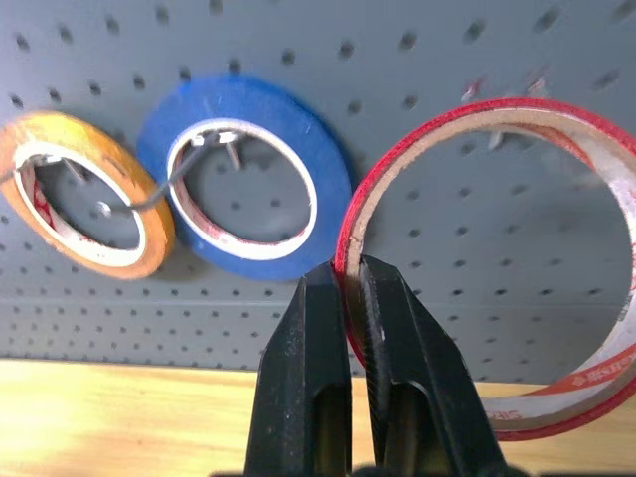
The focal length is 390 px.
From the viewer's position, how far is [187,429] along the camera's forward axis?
309 mm

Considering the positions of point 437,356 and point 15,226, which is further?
point 15,226

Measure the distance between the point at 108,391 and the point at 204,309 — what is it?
143 mm

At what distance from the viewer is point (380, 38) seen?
0.149 metres

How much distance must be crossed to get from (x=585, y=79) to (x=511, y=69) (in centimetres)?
2.9

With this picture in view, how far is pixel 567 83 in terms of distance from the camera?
0.150 meters

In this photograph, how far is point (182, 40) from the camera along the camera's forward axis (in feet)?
0.524

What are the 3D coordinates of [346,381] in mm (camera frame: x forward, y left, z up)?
(62, -5, -23)

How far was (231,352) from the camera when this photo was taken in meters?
0.330

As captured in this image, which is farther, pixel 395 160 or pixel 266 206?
pixel 266 206

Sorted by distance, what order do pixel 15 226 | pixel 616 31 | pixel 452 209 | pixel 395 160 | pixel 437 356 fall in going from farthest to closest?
pixel 15 226 → pixel 452 209 → pixel 616 31 → pixel 395 160 → pixel 437 356

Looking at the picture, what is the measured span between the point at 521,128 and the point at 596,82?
0.088 m

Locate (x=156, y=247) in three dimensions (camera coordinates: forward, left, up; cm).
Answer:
(21.5, 8.7, -0.5)

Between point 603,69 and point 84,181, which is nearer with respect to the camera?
point 603,69

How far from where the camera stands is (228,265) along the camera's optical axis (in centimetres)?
22.8

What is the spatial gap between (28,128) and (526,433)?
0.233 meters

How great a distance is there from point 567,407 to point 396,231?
0.437ft

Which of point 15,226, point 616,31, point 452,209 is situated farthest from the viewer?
point 15,226

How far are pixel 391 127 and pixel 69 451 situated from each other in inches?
13.82

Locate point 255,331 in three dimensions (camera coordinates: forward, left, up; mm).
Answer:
(301, 45, -72)

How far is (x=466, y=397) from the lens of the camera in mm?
62

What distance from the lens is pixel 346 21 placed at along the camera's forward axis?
0.479ft

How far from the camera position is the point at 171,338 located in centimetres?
32.8
